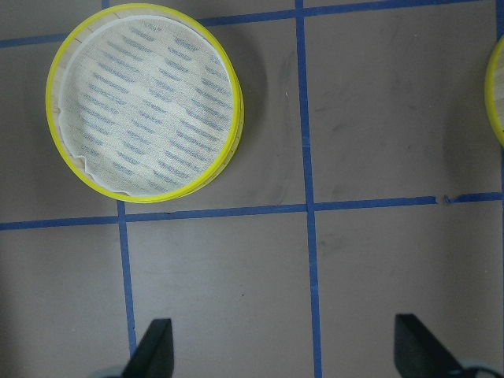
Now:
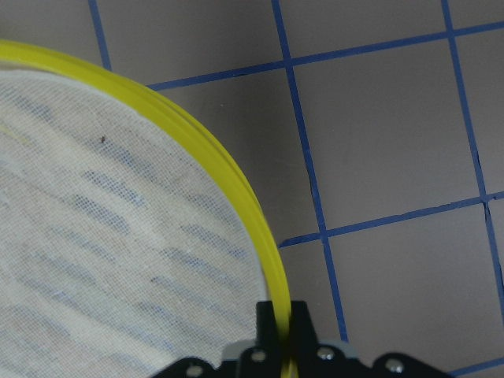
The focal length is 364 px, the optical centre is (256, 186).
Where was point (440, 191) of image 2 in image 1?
out of view
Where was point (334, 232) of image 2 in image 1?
out of view
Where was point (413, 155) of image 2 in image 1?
out of view
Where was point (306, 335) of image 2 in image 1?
on the gripper
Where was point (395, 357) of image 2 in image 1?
on the gripper
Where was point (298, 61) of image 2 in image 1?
out of view
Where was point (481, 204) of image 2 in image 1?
out of view
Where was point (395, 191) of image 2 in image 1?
out of view
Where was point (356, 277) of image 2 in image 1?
out of view
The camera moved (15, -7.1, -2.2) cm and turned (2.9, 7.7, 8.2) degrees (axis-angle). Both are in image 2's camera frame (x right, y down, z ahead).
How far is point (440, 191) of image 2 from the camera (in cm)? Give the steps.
In image 1: out of view, so can't triangulate
Estimated depth ≈ 51.3 cm
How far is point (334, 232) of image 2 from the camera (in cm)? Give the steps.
In image 1: out of view, so can't triangulate
Estimated depth ≈ 50.2 cm
